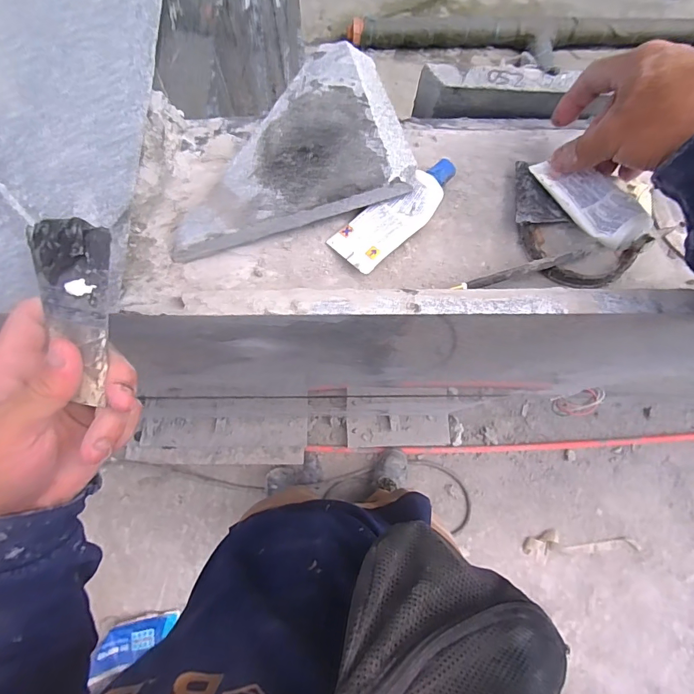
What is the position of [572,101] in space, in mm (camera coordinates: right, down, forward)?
(167, -183, 302)

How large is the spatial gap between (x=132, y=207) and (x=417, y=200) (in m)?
0.21

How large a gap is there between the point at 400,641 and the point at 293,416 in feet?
3.67

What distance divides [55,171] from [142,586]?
4.469ft

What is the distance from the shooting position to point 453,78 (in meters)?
0.32

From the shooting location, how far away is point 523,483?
1.36 metres

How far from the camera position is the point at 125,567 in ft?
4.36

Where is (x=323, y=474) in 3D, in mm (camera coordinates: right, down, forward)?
(-78, 417, 1365)

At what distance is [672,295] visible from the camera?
27.1 cm

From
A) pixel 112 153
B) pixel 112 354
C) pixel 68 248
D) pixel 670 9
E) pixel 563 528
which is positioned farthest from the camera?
pixel 670 9

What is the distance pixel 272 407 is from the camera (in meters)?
1.34

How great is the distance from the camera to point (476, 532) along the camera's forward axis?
1.31 m

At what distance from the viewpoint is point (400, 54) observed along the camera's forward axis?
162.0cm

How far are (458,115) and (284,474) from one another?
118.8cm

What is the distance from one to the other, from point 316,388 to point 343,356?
0.465ft

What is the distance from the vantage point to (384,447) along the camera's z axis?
135.2 centimetres

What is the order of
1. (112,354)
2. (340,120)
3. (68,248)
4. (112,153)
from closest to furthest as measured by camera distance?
(68,248) < (112,354) < (112,153) < (340,120)

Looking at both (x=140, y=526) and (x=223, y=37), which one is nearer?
(x=223, y=37)

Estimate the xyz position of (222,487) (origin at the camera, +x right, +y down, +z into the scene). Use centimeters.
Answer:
(-40.4, 45.5, 135.5)

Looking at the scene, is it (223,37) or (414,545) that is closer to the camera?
(414,545)

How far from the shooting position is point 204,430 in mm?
1330

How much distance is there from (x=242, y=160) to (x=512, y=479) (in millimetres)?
1342

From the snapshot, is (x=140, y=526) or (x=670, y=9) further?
(x=670, y=9)
